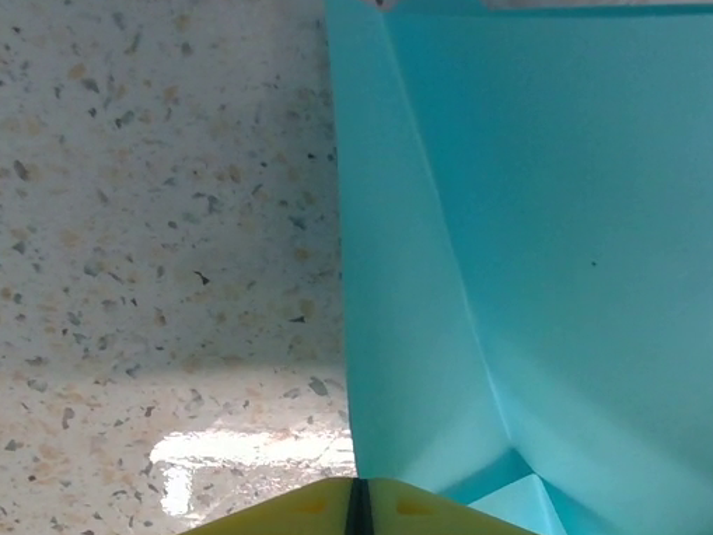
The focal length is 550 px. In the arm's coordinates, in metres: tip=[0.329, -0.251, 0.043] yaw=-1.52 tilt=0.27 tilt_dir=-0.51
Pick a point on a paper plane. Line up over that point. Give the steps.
Paper plane: at (577, 248)
Spot straight below the gripper: (346, 445)
Offset right in the picture ≈ 0.051 m
Offset up in the picture ≈ 0.038 m
Picture right, in the arm's axes = (cos(yaw), sin(yaw)) = (cos(-1.52), sin(-1.52)) = (0.051, -0.999)
Picture up, in the arm's axes = (-sin(yaw), cos(yaw)) = (0.999, 0.051)
Move = offset right × picture right + offset up × picture up = 0.051 × (0.051, -0.999) + 0.038 × (0.999, 0.051) = (0.041, -0.049) m
New position = tip + move = (0.329, -0.251) + (0.041, -0.049) = (0.370, -0.300) m
Distance to move = √(0.041² + (-0.049)²) = 0.064 m
Already lined up (within 0.02 m)? 0.064 ≥ 0.02, so no
